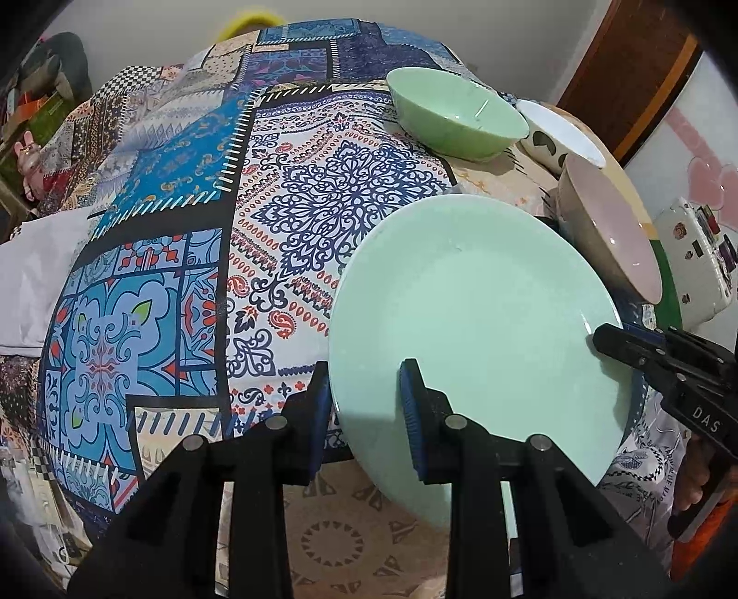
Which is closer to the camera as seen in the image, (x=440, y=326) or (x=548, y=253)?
(x=440, y=326)

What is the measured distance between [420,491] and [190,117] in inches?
21.69

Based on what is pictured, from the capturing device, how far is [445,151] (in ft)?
0.716

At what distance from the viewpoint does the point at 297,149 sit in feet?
0.708

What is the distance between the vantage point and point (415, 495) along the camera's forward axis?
87 mm

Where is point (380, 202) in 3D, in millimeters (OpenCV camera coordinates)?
(7, -63, 180)

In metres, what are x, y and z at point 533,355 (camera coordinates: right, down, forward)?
(0.091, 0.032, 0.137)

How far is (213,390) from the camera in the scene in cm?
13.4

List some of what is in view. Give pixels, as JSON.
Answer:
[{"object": "brown door", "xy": [632, 78]}]

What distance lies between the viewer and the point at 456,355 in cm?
13.1

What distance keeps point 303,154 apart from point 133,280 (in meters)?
0.168

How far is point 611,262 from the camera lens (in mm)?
142

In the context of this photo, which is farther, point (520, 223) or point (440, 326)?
point (520, 223)

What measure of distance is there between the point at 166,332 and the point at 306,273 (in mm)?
97

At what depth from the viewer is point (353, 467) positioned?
11.9 cm

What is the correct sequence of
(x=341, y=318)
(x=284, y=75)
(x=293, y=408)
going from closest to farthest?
(x=293, y=408)
(x=341, y=318)
(x=284, y=75)

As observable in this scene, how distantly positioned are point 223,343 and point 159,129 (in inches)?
17.15

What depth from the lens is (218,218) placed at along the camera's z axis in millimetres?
177
